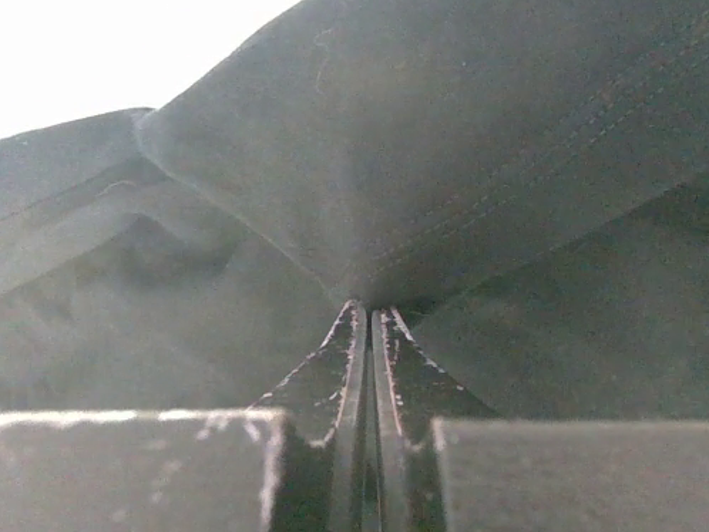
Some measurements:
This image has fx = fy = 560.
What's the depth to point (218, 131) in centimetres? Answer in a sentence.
I'd say 16.9 centimetres.
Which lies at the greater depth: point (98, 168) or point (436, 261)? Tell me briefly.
Point (98, 168), by depth.
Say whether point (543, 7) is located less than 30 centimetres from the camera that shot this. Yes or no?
yes
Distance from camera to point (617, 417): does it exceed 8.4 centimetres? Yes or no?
yes
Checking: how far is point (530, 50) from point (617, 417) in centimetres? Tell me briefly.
Around 9.7 centimetres, point to point.
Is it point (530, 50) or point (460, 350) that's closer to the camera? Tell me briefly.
Looks like point (530, 50).
